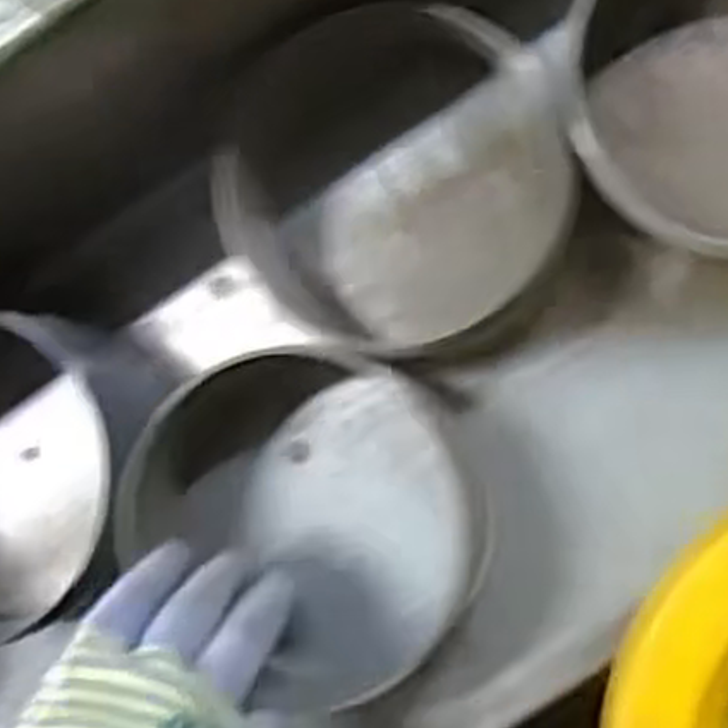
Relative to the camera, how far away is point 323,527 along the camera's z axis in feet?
1.832

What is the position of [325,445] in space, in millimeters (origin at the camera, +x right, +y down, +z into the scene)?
(-16, 34, 562)

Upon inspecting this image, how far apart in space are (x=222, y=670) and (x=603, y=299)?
209 millimetres

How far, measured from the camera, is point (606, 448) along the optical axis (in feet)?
1.790

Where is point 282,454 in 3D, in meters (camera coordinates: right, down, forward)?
(-0.034, 0.037, 0.561)

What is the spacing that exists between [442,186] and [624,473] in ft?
0.478

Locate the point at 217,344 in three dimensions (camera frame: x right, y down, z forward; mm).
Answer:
(-64, -10, 578)

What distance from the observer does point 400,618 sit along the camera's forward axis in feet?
1.821

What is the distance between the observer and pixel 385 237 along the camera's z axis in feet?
1.872

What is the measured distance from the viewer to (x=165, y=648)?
0.462 meters

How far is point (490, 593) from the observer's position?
55.3 cm

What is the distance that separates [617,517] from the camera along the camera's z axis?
0.550 m

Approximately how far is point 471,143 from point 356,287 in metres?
0.082

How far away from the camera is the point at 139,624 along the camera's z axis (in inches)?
18.85

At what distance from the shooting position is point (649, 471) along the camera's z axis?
0.547 metres
